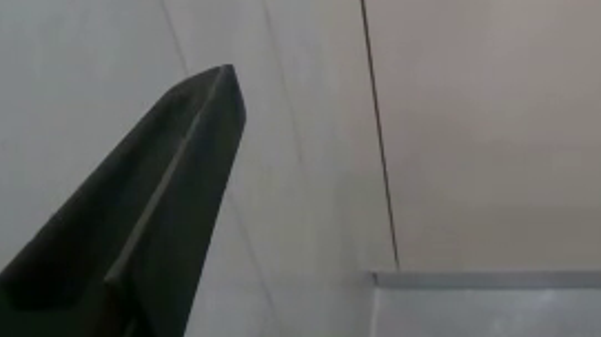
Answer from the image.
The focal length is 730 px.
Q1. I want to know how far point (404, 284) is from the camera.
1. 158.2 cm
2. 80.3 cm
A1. 2. 80.3 cm

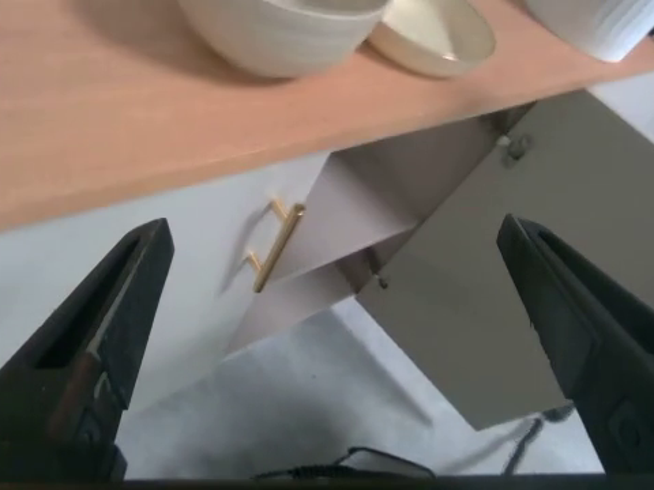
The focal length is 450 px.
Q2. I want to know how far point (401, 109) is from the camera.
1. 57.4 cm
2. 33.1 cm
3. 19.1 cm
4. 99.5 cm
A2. 2. 33.1 cm

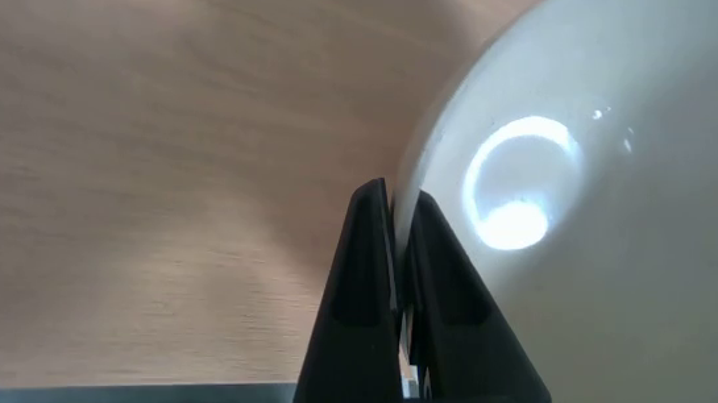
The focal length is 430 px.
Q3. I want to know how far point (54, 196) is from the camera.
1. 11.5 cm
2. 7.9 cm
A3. 1. 11.5 cm

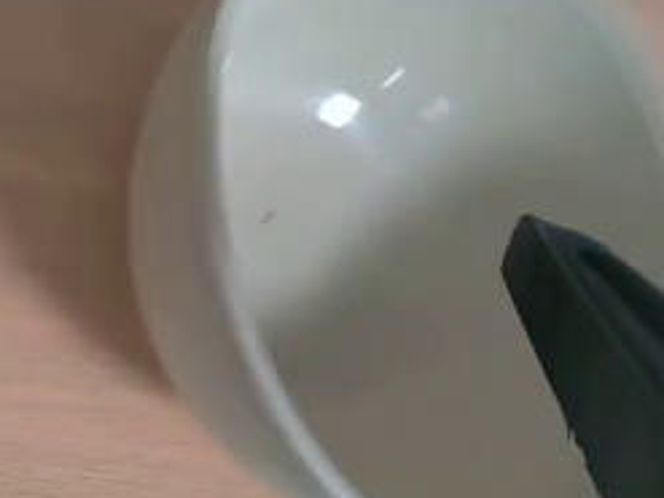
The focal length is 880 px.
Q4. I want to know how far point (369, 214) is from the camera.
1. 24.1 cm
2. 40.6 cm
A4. 1. 24.1 cm

